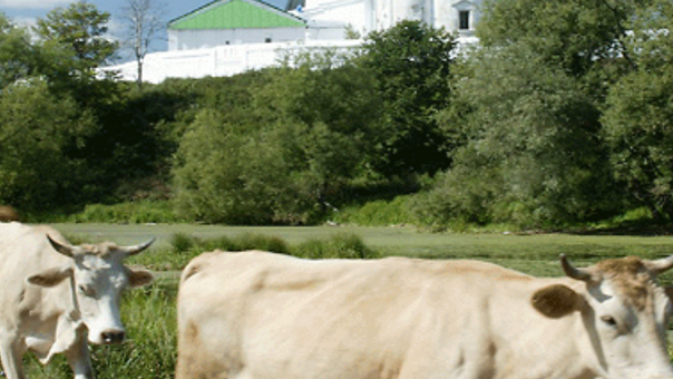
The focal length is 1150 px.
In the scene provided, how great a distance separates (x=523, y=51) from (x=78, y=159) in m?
20.2

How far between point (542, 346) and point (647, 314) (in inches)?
16.9

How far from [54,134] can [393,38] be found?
1678cm

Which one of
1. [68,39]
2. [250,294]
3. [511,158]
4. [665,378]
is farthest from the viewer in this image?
[68,39]

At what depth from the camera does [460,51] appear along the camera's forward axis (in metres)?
49.9

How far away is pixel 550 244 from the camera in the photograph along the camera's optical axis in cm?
2838

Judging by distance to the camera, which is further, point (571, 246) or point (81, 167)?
point (81, 167)

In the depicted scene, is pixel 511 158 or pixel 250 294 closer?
pixel 250 294

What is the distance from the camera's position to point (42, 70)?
48.6m

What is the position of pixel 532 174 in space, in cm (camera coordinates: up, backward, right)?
(43, -3267, 552)

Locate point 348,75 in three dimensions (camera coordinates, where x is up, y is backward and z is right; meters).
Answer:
(4.44, -44.61, 0.45)

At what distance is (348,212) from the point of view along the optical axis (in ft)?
132

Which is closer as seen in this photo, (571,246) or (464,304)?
(464,304)

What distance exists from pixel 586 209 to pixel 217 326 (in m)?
30.5

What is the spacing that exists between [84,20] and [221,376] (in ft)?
174

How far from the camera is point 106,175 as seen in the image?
47.6 metres

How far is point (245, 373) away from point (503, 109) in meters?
29.2

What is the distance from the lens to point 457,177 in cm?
3475

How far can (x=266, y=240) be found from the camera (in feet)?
74.5

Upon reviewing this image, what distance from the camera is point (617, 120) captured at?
106ft

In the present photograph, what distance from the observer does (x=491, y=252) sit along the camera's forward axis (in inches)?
1007

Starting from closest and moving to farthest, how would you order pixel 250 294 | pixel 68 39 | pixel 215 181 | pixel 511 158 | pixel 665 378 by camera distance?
pixel 665 378 < pixel 250 294 < pixel 511 158 < pixel 215 181 < pixel 68 39

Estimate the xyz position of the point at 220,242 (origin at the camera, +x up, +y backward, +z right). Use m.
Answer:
(-1.03, -22.47, -2.27)
